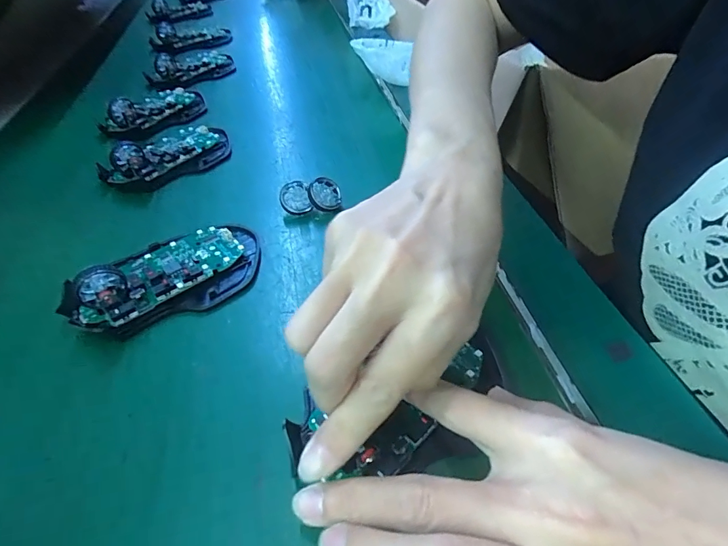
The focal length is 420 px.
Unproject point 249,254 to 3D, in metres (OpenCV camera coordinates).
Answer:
(-0.076, -0.012, 0.277)

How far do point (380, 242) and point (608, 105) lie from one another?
30.6cm

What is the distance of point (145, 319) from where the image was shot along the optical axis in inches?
9.35

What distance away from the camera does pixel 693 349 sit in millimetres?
194

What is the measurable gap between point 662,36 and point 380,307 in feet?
0.731

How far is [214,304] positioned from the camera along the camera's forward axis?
0.815ft

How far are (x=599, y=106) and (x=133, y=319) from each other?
0.382 m

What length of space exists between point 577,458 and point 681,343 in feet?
0.392

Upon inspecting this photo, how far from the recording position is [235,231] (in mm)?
297

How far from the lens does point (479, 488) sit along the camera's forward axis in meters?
0.134

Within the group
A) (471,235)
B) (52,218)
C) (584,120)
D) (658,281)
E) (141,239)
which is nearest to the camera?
(471,235)

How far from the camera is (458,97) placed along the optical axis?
0.742 ft

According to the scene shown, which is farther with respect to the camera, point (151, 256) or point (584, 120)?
point (584, 120)

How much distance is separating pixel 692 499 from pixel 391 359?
0.300 ft

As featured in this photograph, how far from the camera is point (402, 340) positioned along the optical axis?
145mm

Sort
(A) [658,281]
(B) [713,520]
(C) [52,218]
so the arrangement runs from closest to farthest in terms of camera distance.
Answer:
(B) [713,520] → (A) [658,281] → (C) [52,218]

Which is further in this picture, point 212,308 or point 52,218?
point 52,218

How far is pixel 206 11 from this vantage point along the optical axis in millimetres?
747

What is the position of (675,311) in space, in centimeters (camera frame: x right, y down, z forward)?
(14.8, 1.8, 19.8)

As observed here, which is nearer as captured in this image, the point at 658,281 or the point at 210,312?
the point at 658,281

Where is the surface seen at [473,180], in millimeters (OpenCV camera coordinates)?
(48, -41, 183)

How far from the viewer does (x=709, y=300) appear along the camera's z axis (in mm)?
178

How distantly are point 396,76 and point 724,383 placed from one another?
0.413 meters
